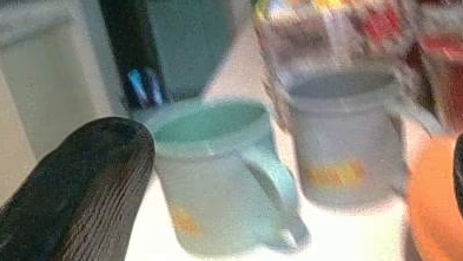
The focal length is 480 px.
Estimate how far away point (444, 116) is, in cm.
37.6
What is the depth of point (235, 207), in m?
0.286
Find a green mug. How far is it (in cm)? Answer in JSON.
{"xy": [230, 191], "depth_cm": 28.2}
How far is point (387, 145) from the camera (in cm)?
29.9
